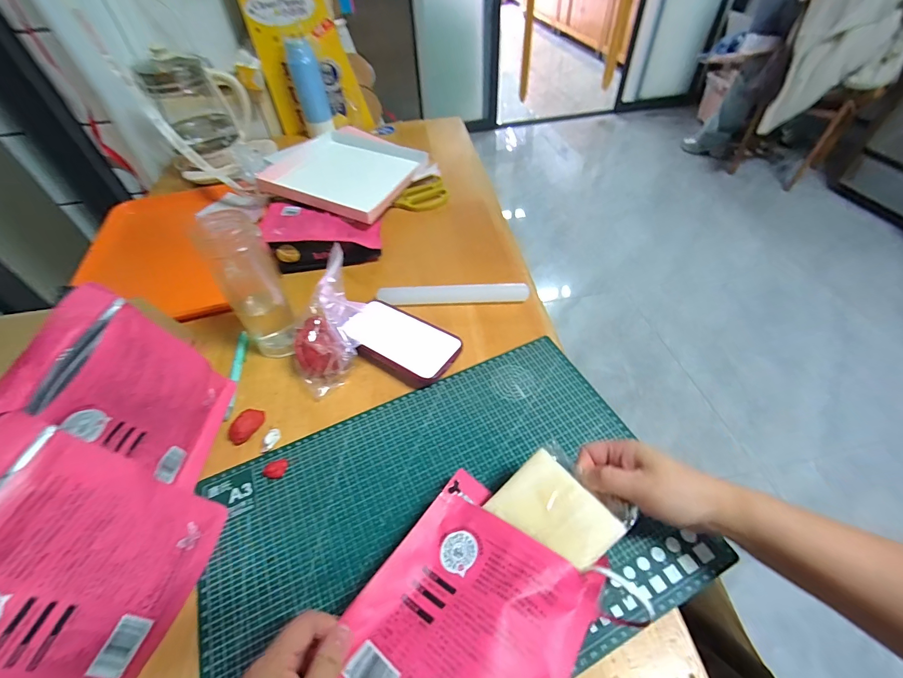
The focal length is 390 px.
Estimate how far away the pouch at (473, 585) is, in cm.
28.2
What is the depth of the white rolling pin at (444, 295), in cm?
57.0
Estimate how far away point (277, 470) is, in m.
0.41
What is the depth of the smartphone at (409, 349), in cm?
50.4
